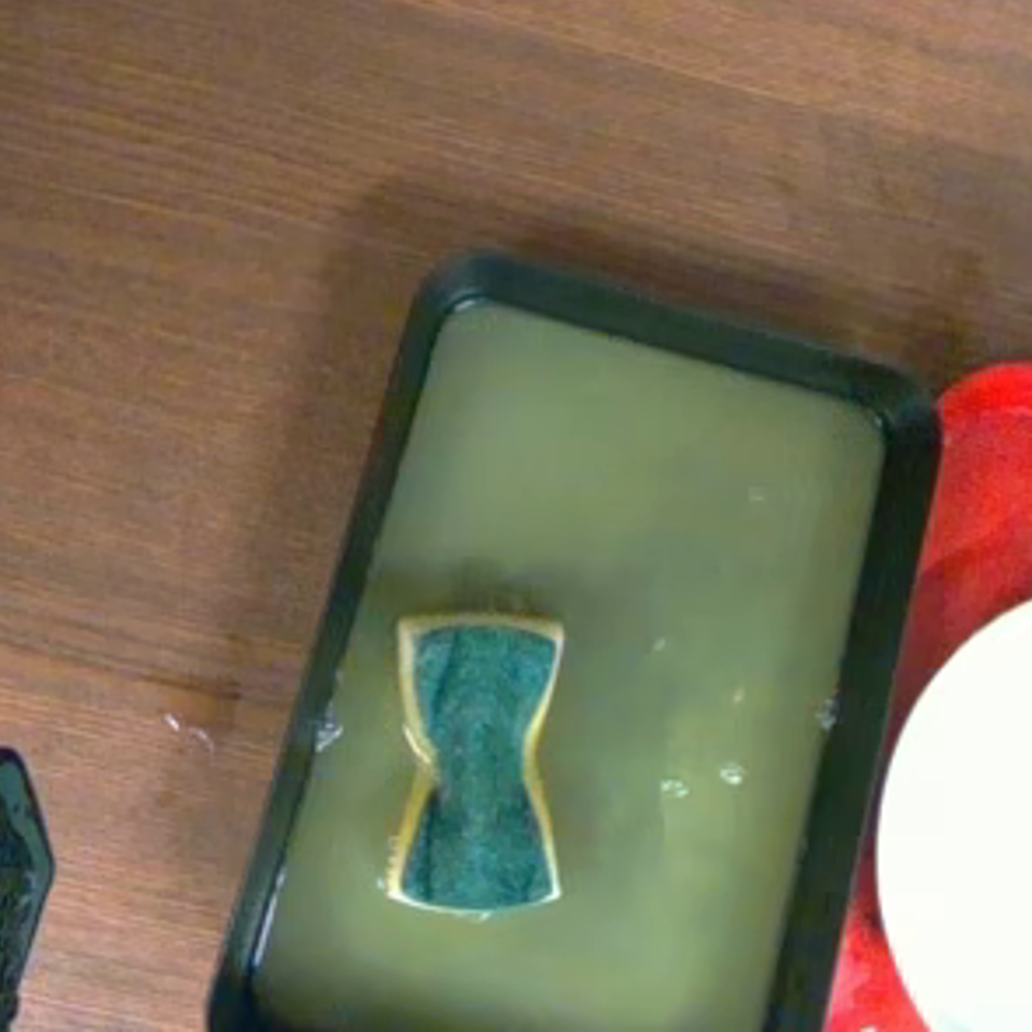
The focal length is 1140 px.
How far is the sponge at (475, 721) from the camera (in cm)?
35.7
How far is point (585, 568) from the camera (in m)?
0.41
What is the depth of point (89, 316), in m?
0.41
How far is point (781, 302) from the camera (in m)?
0.44
